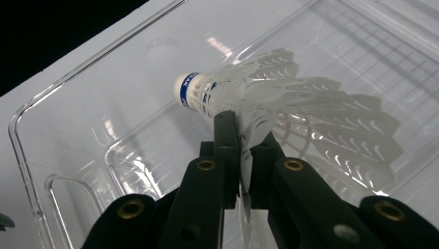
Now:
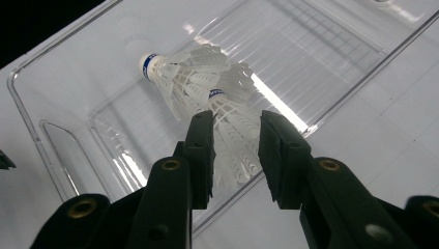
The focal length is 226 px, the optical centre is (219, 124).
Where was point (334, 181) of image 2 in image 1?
on the gripper
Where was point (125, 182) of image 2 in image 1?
hidden
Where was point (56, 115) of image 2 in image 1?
[70, 150]
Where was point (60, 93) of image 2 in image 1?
[75, 124]
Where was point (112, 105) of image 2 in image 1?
[134, 139]
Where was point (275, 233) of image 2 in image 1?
out of view
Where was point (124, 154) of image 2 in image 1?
hidden
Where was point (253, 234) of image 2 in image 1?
out of view
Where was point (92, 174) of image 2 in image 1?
hidden
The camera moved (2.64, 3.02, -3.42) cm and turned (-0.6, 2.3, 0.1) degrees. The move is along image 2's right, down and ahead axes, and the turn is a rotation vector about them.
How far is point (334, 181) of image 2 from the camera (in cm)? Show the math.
Same point in image 1: it moves with the camera, so can't triangulate
Depth by eye ≈ 6.4 cm
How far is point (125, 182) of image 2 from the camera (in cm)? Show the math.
Same point in image 1: hidden, so can't triangulate
Depth by eye ≈ 19.4 cm
